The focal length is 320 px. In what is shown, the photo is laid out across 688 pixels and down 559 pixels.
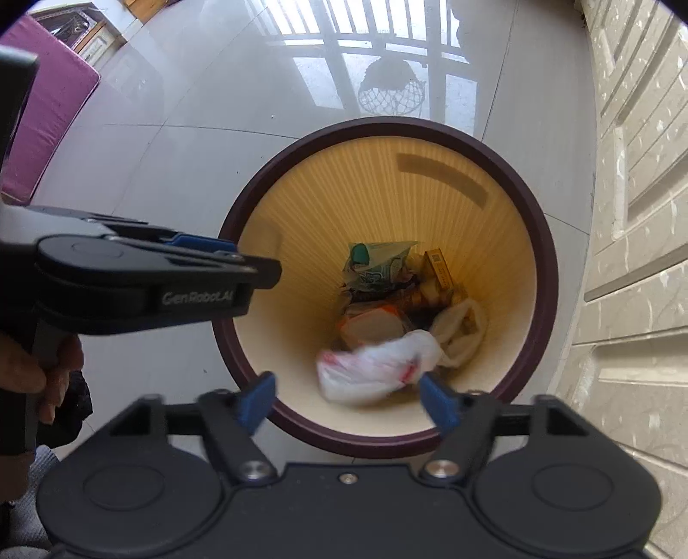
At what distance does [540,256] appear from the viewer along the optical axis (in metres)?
0.185

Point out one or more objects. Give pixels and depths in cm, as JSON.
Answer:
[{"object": "bin", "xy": [533, 241], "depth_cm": 19.0}, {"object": "white plastic bag", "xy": [379, 366], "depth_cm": 26.5}]

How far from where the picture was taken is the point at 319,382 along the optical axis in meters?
0.286

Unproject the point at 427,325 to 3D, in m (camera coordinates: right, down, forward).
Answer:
(0.084, 0.029, 0.348)

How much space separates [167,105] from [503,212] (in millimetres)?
954

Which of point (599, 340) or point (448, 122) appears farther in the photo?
point (448, 122)

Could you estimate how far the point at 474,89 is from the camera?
501 millimetres

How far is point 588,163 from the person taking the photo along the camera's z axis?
0.428 meters

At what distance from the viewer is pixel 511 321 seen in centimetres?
22.0

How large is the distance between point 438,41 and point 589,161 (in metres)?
0.436

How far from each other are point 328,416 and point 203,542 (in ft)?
0.620

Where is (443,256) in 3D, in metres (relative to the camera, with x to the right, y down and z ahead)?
(0.118, -0.056, 0.397)

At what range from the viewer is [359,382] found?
0.845 feet

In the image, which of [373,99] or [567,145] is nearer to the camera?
[567,145]

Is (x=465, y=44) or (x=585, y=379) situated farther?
(x=465, y=44)

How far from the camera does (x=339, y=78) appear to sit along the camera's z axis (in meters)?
0.570

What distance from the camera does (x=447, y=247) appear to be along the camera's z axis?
37.2 centimetres

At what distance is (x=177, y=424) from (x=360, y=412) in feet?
0.600
